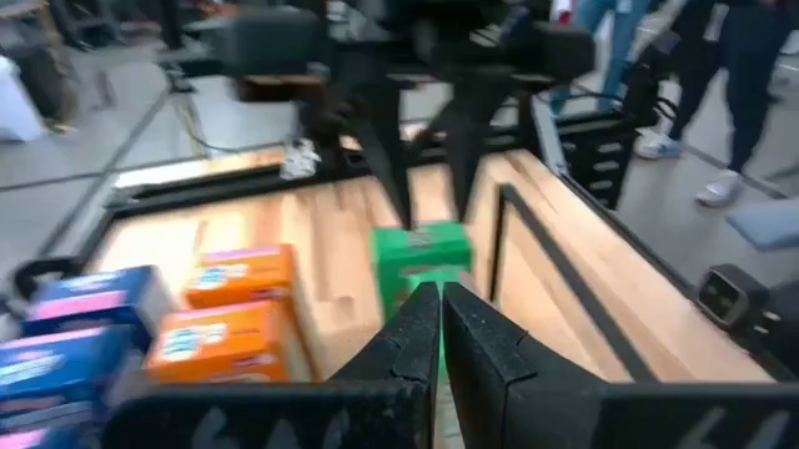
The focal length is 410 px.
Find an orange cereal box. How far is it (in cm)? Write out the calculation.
Location: (242, 275)
Endpoints: (191, 281), (292, 271)
Size in the image = sqrt((292 - 191)^2 + (281 - 271)^2) = 101 px
True size ≈ 6.9 cm
Distance from the camera = focal length * true size / size in the image = 410 * 6.9 / 101 = 28.0 cm
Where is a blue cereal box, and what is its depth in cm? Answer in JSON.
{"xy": [120, 297], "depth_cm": 27.2}
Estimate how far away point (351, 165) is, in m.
0.725
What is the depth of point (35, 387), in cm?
22.0
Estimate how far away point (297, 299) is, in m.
0.298
